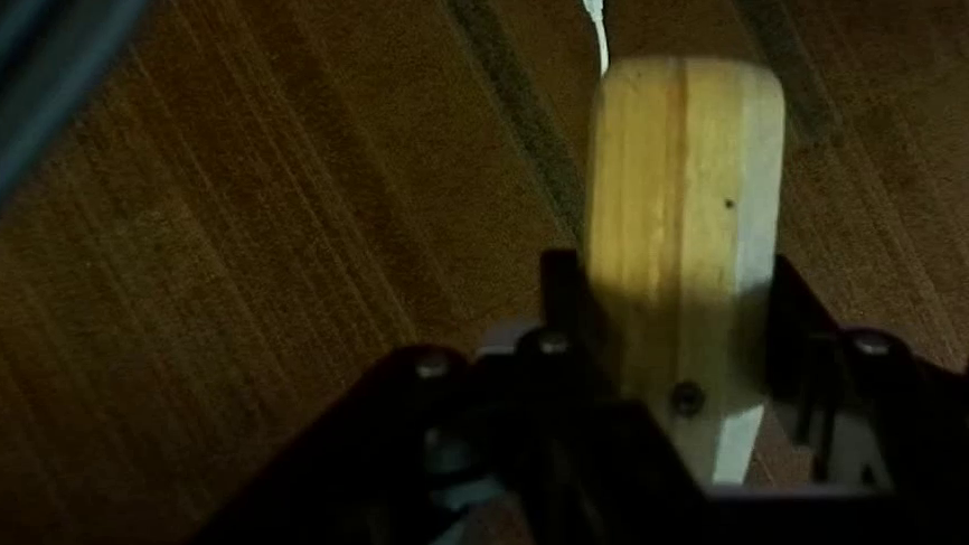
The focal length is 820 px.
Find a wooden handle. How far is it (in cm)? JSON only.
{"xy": [686, 160], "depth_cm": 13.9}
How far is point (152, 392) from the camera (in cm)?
97.8
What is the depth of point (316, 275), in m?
0.994
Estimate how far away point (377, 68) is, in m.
0.992
